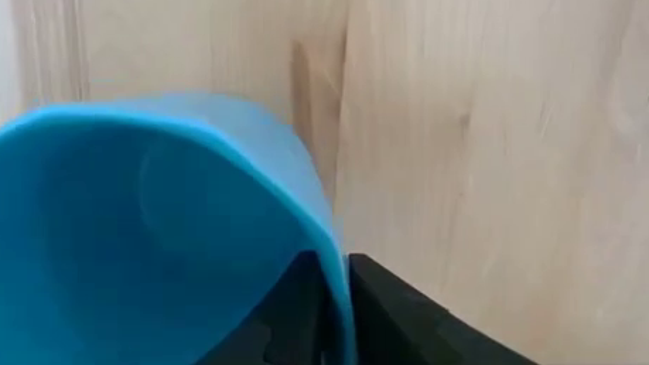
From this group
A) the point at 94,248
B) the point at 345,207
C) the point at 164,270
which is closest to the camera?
the point at 94,248

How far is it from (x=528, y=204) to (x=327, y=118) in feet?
0.266

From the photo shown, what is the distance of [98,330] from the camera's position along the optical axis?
0.391 feet

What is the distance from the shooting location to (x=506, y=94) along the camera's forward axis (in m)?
0.164

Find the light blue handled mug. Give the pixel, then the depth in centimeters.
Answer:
(115, 255), 13.8 centimeters

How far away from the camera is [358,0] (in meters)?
0.156

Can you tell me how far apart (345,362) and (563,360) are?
0.147 meters

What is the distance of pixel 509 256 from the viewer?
0.591 feet

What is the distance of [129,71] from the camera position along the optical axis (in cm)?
16.2

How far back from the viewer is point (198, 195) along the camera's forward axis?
157 mm

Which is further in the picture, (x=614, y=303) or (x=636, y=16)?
(x=614, y=303)

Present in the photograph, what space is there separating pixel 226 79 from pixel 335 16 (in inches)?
1.71

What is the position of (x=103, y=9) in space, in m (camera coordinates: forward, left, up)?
(0.156, 0.077, 0.060)

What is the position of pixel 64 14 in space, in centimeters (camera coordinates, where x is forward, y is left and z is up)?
(15.7, 9.2, 5.9)

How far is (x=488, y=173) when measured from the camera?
6.74 inches

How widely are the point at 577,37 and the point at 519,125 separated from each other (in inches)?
1.30

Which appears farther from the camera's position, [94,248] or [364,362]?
[94,248]

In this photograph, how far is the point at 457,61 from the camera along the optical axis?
0.161 m
